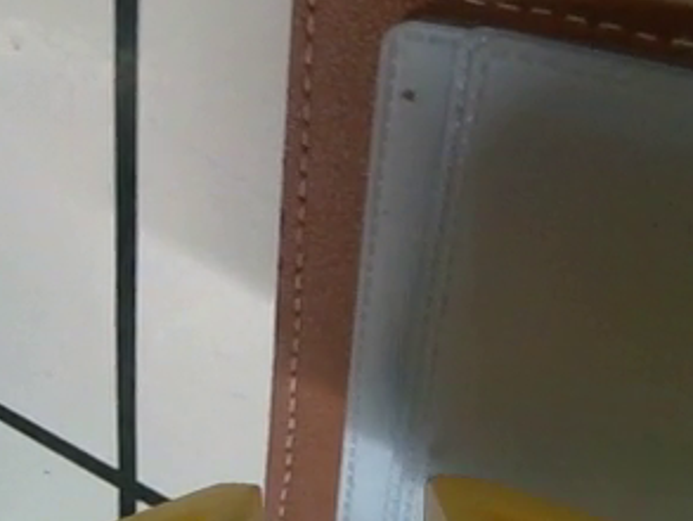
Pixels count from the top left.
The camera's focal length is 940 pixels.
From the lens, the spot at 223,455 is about 13.6cm away.
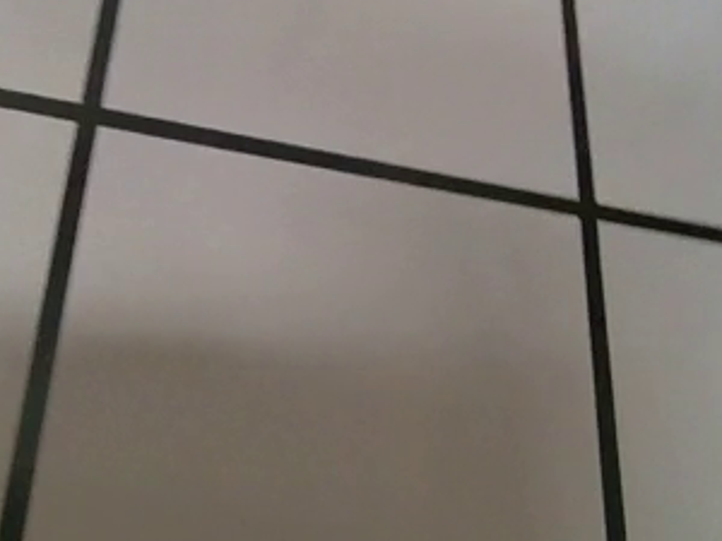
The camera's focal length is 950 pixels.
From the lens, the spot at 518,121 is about 20.2cm away.
